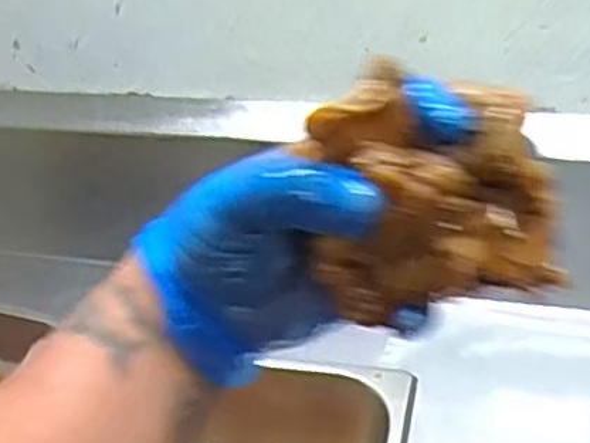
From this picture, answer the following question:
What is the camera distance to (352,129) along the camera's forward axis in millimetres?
287

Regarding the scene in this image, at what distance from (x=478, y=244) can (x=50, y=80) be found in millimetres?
724

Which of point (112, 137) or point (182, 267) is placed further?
point (112, 137)

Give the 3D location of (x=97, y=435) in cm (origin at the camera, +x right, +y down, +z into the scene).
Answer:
(-7.3, 7.9, 30.7)

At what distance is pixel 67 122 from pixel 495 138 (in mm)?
729

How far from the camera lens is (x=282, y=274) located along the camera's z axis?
329 mm

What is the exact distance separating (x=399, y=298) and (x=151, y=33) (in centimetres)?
61.9

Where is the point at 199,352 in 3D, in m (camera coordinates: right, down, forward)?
(-0.038, 0.052, 0.330)

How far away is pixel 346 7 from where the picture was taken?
0.788m

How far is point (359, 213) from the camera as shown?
0.920ft

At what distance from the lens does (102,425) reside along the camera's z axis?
0.308 meters

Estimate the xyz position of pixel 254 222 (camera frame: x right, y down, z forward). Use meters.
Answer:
(-0.015, 0.000, 0.303)

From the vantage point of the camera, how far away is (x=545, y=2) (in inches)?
28.69

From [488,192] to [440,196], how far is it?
0.031 meters

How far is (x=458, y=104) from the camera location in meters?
0.305

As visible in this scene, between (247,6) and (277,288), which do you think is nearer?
(277,288)

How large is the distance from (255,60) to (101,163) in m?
0.242

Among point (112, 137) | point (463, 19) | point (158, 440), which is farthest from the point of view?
point (112, 137)

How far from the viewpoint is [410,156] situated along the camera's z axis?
289 millimetres

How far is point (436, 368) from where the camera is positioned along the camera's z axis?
30.81 inches

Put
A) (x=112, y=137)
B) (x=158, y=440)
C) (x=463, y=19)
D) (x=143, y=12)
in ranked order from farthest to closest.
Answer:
(x=112, y=137), (x=143, y=12), (x=463, y=19), (x=158, y=440)

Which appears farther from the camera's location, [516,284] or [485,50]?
[485,50]
